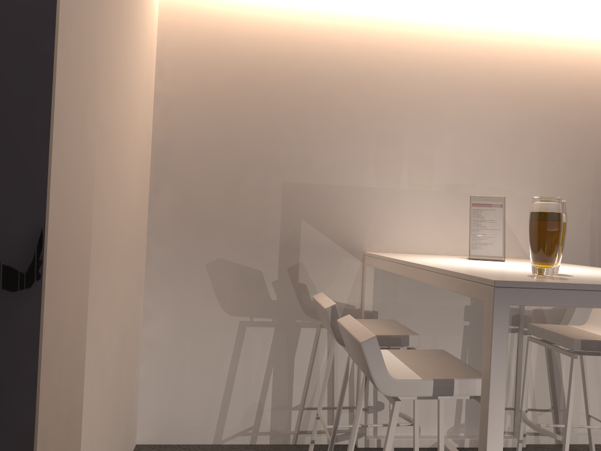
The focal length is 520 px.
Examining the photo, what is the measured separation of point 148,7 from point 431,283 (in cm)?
187

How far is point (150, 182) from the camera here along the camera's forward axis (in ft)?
9.20

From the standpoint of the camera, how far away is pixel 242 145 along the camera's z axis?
286 cm

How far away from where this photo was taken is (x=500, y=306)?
1462 millimetres

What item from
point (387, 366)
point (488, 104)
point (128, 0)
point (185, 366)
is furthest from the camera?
point (488, 104)

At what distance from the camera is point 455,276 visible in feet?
5.64

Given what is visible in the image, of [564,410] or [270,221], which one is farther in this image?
[564,410]

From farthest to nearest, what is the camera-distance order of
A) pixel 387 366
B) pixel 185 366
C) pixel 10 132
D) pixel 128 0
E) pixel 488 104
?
pixel 488 104
pixel 185 366
pixel 128 0
pixel 387 366
pixel 10 132

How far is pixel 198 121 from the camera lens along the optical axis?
283cm

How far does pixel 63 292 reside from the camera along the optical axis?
58.2 inches

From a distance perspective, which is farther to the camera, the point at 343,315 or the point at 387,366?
the point at 343,315

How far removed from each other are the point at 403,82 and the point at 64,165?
2.08m

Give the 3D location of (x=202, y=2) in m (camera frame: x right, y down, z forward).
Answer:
(-0.54, -1.21, 2.84)

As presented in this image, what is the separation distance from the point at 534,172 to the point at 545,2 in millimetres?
1005

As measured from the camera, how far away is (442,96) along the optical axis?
3.00m

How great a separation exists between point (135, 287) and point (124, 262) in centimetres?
33

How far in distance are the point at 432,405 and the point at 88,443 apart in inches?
75.8

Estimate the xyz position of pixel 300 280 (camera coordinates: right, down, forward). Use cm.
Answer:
(0, 31, 290)

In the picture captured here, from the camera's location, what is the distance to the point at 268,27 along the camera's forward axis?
2.88 metres

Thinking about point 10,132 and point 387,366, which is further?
point 387,366

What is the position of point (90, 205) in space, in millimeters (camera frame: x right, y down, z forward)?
(-688, -66, 1702)

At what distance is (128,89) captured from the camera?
219 centimetres

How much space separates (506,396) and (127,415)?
2.12m
